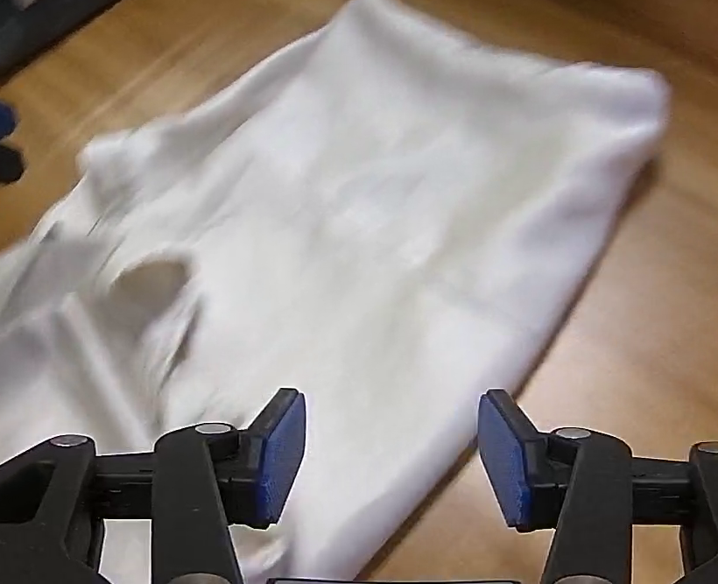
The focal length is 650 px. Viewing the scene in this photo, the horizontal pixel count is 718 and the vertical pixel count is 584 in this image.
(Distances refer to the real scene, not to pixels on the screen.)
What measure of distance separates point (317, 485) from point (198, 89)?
0.264 metres

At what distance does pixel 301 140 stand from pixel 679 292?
199mm

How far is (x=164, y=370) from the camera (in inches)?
10.89

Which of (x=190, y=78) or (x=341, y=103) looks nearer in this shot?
(x=341, y=103)

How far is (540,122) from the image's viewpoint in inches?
11.45

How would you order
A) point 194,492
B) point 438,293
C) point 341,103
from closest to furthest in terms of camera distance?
point 194,492, point 438,293, point 341,103

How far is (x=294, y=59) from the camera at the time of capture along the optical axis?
0.357 metres

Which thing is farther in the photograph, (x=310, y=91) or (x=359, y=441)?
(x=310, y=91)

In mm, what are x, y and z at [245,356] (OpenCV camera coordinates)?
(-49, 28, 277)

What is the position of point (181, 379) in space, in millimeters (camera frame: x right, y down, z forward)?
(-77, 38, 275)

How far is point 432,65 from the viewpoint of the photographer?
323mm

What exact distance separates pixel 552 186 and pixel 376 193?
3.26 inches

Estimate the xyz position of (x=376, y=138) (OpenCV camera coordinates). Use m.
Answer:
(0.008, -0.077, 0.321)

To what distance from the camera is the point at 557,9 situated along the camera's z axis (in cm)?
36.3

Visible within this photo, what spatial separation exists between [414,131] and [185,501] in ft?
0.878

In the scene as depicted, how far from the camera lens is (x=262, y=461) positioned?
0.313 feet

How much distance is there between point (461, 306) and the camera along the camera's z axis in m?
0.264

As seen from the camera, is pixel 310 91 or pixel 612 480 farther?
pixel 310 91

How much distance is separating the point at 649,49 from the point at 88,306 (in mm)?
334

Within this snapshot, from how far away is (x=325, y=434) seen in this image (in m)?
0.248

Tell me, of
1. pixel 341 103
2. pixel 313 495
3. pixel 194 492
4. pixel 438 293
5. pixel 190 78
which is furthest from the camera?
pixel 190 78

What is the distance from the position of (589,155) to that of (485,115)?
5.9cm

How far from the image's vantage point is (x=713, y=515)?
67mm
